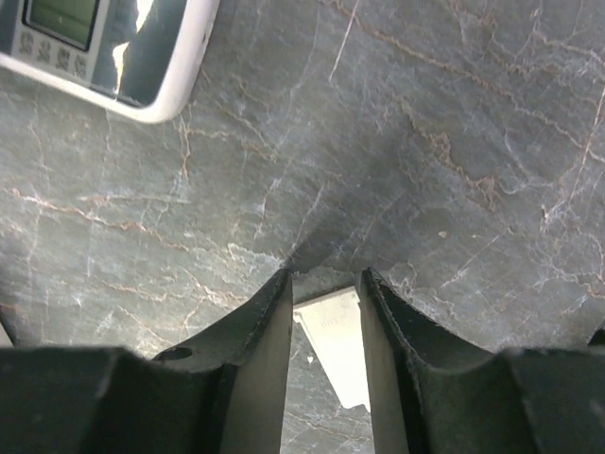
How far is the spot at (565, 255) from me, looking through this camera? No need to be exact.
0.15 m from the camera.
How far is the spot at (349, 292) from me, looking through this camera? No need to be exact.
0.16 m from the camera.
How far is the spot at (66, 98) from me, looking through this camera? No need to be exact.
0.13 m from the camera.
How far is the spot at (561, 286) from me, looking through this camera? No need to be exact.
0.16 m from the camera.
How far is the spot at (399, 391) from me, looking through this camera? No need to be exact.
0.06 m from the camera.
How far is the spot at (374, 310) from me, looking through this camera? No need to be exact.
0.10 m from the camera.
